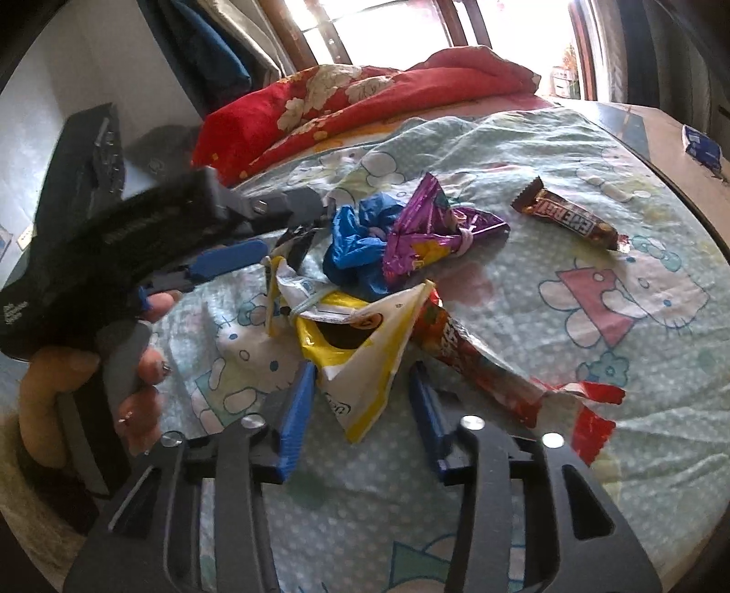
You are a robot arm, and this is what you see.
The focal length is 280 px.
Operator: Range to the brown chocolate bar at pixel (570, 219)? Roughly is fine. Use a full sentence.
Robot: The brown chocolate bar at pixel (570, 219) is at a depth of 13 centimetres.
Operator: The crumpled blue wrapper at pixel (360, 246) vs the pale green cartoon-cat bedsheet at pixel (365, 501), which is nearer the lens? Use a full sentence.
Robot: Between the crumpled blue wrapper at pixel (360, 246) and the pale green cartoon-cat bedsheet at pixel (365, 501), the one more in the foreground is the pale green cartoon-cat bedsheet.
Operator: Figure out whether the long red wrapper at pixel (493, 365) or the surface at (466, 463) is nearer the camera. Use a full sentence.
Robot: Looking at the surface at (466, 463) and the long red wrapper at pixel (493, 365), what sits nearer the lens is the surface at (466, 463).
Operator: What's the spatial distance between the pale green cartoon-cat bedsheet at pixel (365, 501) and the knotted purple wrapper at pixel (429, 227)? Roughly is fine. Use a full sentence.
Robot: Measured in 3D, the distance from the pale green cartoon-cat bedsheet at pixel (365, 501) to the knotted purple wrapper at pixel (429, 227) is 14 centimetres.
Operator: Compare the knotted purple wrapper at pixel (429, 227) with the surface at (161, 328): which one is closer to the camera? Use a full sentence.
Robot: Comparing how far the knotted purple wrapper at pixel (429, 227) and the surface at (161, 328) are from the camera, the nearer is the knotted purple wrapper at pixel (429, 227).
